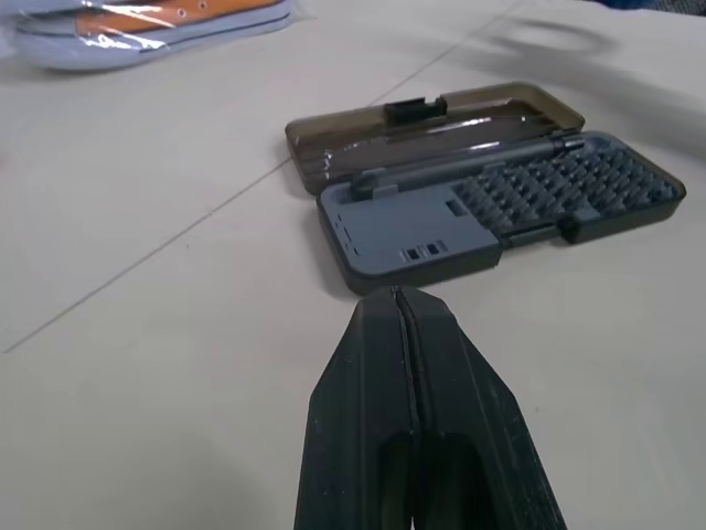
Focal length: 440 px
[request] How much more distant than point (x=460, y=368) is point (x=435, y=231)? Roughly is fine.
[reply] 16 centimeters
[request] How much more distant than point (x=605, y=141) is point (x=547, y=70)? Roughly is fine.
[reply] 13 centimeters
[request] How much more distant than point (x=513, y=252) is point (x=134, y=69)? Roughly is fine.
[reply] 21 centimeters
